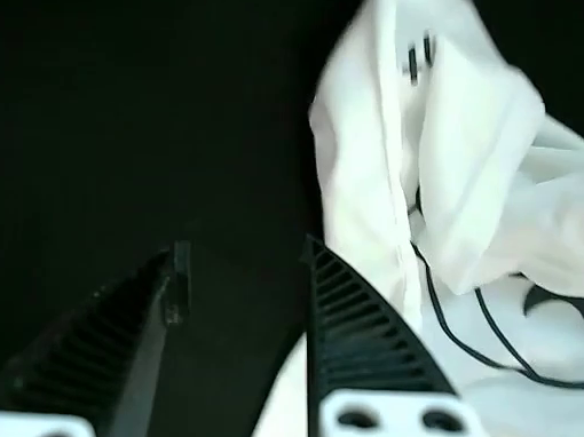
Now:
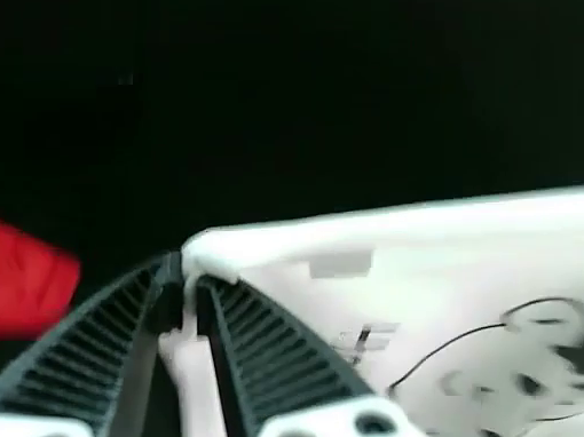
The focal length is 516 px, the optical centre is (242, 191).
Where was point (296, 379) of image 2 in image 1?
on the gripper
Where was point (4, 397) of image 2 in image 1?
on the gripper
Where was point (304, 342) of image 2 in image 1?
on the gripper
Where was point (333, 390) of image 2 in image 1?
on the gripper
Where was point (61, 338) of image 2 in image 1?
on the gripper
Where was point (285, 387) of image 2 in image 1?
on the gripper
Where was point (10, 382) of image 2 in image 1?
on the gripper
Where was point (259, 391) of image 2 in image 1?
on the gripper
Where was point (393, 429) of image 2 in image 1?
on the gripper
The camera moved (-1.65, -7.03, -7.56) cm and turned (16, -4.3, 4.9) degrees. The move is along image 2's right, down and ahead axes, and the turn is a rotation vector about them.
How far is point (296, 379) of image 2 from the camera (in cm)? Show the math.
Same point in image 1: it moves with the camera, so can't triangulate
Depth by eye ~ 8.9 cm
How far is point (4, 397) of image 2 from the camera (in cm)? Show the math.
Same point in image 1: it moves with the camera, so can't triangulate
Depth by eye ~ 7.9 cm
